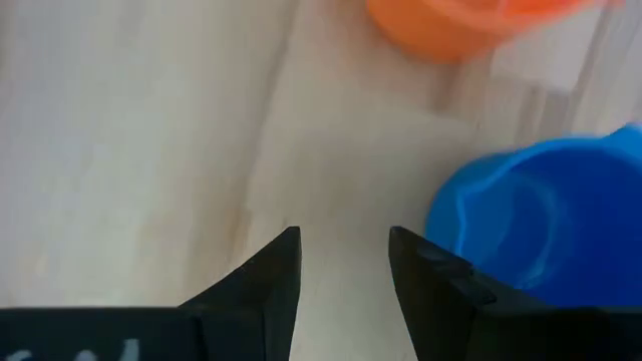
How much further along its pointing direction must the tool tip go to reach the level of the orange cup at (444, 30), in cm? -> 3.5 centimetres ahead.
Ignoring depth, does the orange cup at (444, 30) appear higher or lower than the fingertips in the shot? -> The orange cup at (444, 30) is higher in the shot.
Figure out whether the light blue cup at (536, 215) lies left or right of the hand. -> Right, no doubt.
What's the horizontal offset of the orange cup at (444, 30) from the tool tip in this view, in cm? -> I'd say 3.6 centimetres to the right.
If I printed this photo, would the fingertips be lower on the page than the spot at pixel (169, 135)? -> Yes.
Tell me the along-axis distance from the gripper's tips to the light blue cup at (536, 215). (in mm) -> Still 39 millimetres.
